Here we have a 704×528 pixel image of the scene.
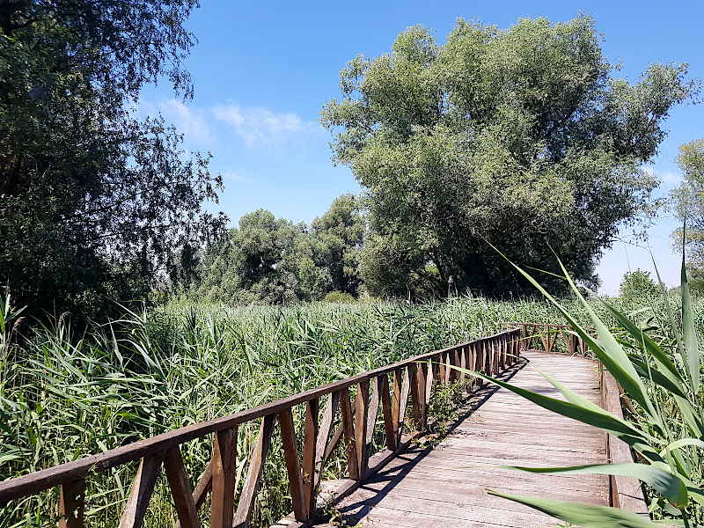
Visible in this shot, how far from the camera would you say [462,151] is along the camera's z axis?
1889cm

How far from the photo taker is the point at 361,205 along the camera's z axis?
71.6 feet

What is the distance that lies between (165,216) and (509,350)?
848cm

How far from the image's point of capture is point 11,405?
10.2 ft

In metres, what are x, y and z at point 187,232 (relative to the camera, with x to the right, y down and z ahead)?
(-4.06, -0.77, 12.09)

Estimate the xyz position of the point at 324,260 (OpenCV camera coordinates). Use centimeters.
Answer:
(-258, -37, 4550)

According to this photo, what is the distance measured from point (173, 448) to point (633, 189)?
20499 millimetres

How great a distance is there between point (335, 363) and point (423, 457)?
130 centimetres

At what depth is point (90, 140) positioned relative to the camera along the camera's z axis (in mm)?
9188

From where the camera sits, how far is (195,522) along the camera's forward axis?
2.36 m

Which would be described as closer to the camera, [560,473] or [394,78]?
[560,473]

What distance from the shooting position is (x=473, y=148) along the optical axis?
19.8 m

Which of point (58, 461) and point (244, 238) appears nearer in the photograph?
point (58, 461)

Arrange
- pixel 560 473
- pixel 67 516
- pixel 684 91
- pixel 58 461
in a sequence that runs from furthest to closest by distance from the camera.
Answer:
pixel 684 91 > pixel 58 461 > pixel 67 516 > pixel 560 473

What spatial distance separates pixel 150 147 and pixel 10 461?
328 inches

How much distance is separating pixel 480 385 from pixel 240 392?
5512mm

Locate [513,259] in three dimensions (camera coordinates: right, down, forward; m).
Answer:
(7.00, -0.21, 21.20)

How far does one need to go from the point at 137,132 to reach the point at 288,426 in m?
9.54

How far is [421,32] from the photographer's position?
2331 cm

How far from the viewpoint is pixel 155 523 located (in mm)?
3396

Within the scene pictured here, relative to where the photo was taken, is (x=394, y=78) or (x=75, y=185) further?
(x=394, y=78)

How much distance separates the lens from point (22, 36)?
7.74m

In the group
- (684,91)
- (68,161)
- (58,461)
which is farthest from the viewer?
(684,91)
